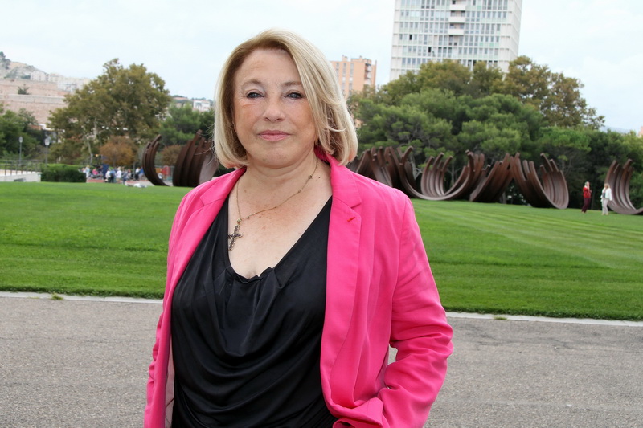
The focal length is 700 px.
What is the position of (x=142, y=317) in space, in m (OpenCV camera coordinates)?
(-1.50, 0.87, 5.89)

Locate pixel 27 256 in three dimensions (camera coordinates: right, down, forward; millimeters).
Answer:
(-3700, 536, 8859)

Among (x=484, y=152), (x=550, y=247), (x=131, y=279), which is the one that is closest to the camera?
(x=131, y=279)

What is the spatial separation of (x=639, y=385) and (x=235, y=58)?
3.84 m

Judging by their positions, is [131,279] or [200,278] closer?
[200,278]

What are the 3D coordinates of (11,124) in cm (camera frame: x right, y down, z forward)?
(-2890, -840, 6562)

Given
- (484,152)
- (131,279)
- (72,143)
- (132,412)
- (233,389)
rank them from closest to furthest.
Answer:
(233,389) → (132,412) → (131,279) → (484,152) → (72,143)

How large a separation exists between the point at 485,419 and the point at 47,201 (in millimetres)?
13157

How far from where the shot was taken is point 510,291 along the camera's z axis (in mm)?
7918

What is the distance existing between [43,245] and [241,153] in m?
8.47

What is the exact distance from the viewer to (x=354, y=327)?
1.78 metres

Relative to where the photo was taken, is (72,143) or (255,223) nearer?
(255,223)

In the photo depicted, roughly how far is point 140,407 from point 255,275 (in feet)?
7.91

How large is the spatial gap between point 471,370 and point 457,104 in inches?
1907

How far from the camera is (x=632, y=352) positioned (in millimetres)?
5426

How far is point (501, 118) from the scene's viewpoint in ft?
159

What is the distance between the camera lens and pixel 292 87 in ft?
6.35

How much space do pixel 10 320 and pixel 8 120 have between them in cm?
6664

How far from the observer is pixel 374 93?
224 feet

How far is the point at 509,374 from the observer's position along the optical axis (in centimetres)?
472

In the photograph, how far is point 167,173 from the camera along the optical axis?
5150 centimetres

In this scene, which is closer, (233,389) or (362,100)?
(233,389)

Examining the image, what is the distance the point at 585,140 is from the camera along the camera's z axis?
46906 millimetres
